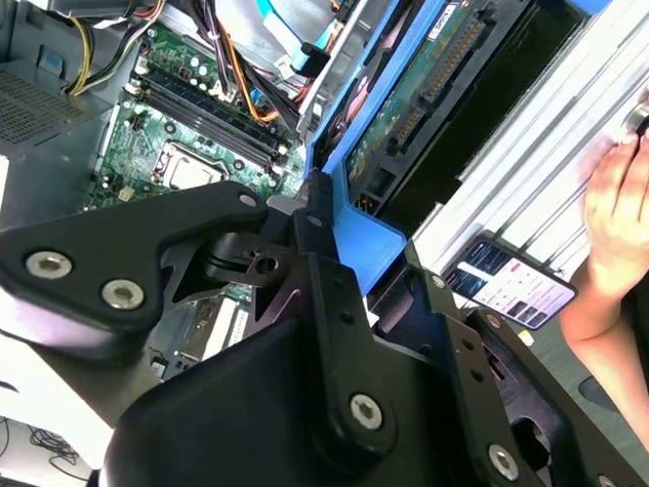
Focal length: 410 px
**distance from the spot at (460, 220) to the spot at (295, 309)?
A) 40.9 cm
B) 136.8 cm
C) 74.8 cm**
A)

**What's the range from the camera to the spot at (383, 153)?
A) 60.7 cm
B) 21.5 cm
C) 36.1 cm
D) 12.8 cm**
D)

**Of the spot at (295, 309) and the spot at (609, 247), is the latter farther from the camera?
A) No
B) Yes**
B)

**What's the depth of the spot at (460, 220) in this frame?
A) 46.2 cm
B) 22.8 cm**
A)

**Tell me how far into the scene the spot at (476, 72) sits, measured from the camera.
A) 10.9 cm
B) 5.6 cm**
A)

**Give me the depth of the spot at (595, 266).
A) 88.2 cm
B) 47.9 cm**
B)

